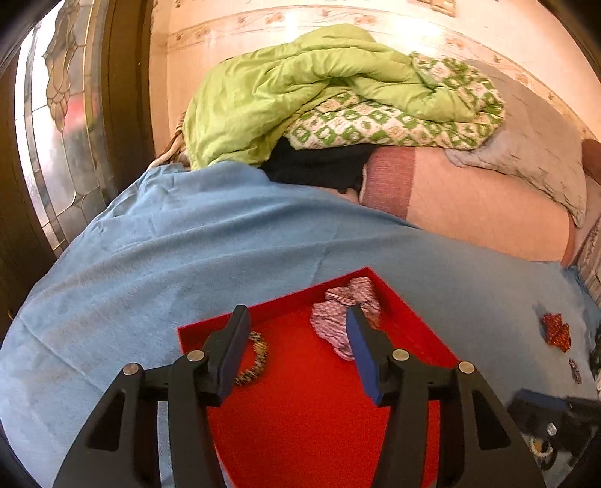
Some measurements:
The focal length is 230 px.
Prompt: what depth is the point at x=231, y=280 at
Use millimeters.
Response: Estimated at 281 mm.

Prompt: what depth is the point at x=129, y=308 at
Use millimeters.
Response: Estimated at 218 mm.

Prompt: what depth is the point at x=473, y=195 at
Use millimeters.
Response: Estimated at 414 mm.

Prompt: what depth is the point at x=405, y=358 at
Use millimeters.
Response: Estimated at 72 mm.

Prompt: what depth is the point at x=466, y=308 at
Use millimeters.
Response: Estimated at 278 mm.

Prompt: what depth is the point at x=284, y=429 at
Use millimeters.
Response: Estimated at 155 mm.

